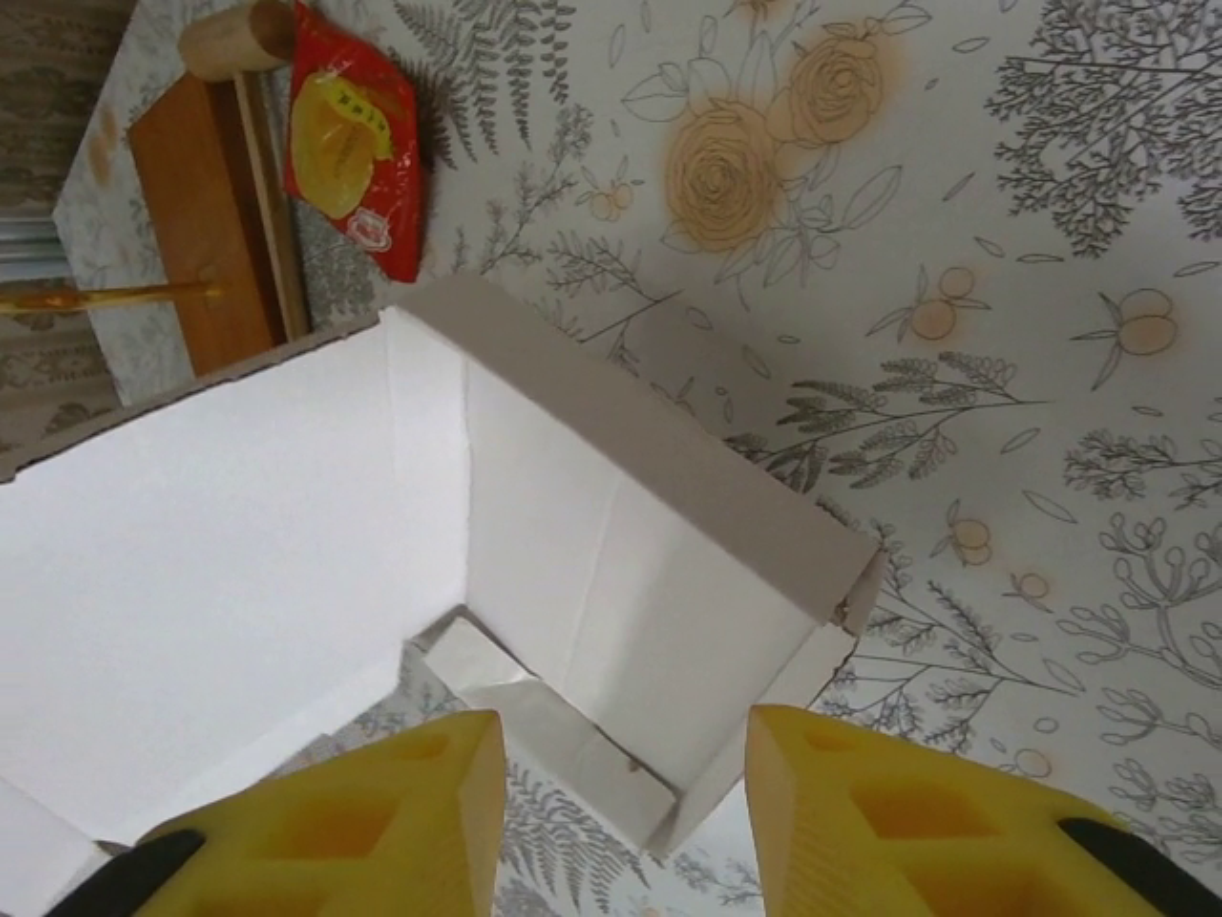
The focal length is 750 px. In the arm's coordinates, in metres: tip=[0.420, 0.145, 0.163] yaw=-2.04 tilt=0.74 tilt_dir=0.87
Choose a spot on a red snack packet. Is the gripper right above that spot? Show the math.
Red snack packet: at (354, 151)
Where the gripper would land: (982, 469)
Error right in the picture ≈ -0.258 m
Error up in the picture ≈ 0.099 m
Picture right, in the arm's axes = (cos(yaw), sin(yaw)) = (cos(-2.04), sin(-2.04)) = (-0.452, -0.892)
Picture up, in the arm's axes = (-sin(yaw), cos(yaw)) = (0.892, -0.452)
Move = error right × picture right + error up × picture up = -0.258 × (-0.452, -0.892) + 0.099 × (0.892, -0.452) = (0.205, 0.185) m
Goal = tip + move = (0.420, 0.145) + (0.205, 0.185) = (0.625, 0.330) m
Length of the move = √(0.205² + 0.185²) = 0.276 m
Lined up (within 0.02 m)? 0.276 ≥ 0.02, so no
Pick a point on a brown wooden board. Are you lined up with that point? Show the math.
Brown wooden board: at (188, 144)
Where the gripper would land: (982, 469)
Error right in the picture ≈ -0.412 m
Error up in the picture ≈ 0.115 m
Picture right, in the arm's axes = (cos(yaw), sin(yaw)) = (cos(-2.04), sin(-2.04)) = (-0.452, -0.892)
Picture up, in the arm's axes = (-sin(yaw), cos(yaw)) = (0.892, -0.452)
Move = error right × picture right + error up × picture up = -0.412 × (-0.452, -0.892) + 0.115 × (0.892, -0.452) = (0.289, 0.316) m
Goal = tip + move = (0.420, 0.145) + (0.289, 0.316) = (0.709, 0.461) m
Length of the move = √(0.289² + 0.316²) = 0.428 m
Lined up (within 0.02 m)? 0.428 ≥ 0.02, so no
